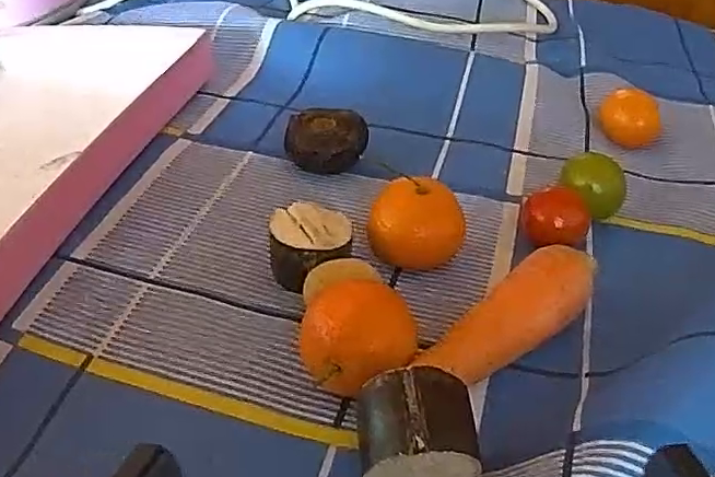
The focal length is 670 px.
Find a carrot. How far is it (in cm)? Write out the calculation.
Pixel: (513, 320)
Edge pixels: (487, 293), (537, 347)
Apparent span = sqrt((537 - 487)**2 + (347 - 293)**2) = 74 px
Actual span ~ 2.6 cm
Distance from the camera = focal length * actual span / apparent span = 670 * 2.6 / 74 = 23.5 cm
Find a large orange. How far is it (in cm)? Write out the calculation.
Pixel: (355, 332)
Edge pixels: (302, 362), (403, 298)
Apparent span = sqrt((403 - 302)**2 + (362 - 298)**2) = 120 px
Actual span ~ 3.9 cm
Distance from the camera = focal length * actual span / apparent span = 670 * 3.9 / 120 = 21.8 cm
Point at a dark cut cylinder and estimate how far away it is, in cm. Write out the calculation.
Pixel: (421, 429)
Edge pixels: (357, 440), (476, 427)
Apparent span = sqrt((476 - 357)**2 + (440 - 427)**2) = 120 px
Actual span ~ 3.3 cm
Distance from the camera = focal length * actual span / apparent span = 670 * 3.3 / 120 = 18.4 cm
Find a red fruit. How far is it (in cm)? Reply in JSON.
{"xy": [557, 216], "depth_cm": 28.4}
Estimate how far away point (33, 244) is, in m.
0.243
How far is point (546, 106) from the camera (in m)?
0.390
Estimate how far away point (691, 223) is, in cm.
31.8
